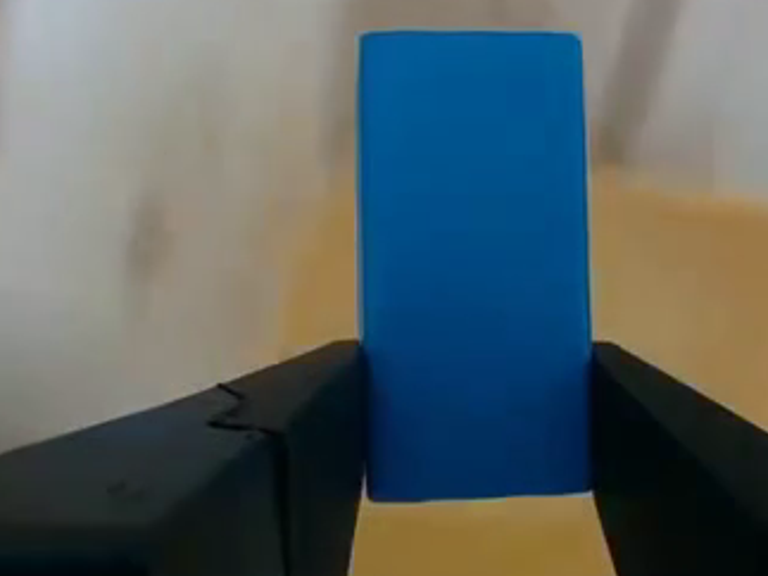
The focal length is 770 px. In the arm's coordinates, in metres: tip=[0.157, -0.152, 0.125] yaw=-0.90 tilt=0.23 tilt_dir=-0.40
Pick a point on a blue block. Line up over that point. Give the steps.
Blue block: at (469, 241)
Spot straight below the gripper: (470, 383)
Error right in the picture ≈ -0.001 m
Error up in the picture ≈ 0.021 m
Picture right, in the arm's axes = (cos(yaw), sin(yaw)) = (cos(-0.90), sin(-0.90)) = (0.622, -0.783)
Picture up, in the arm's axes = (-sin(yaw), cos(yaw)) = (0.783, 0.622)
Move = error right × picture right + error up × picture up = -0.001 × (0.622, -0.783) + 0.021 × (0.783, 0.622) = (0.016, 0.014) m
Goal = tip + move = (0.157, -0.152) + (0.016, 0.014) = (0.173, -0.138) m
Length of the move = √(0.016² + 0.014²) = 0.021 m
Already lined up (within 0.02 m)? 0.021 ≥ 0.02, so no
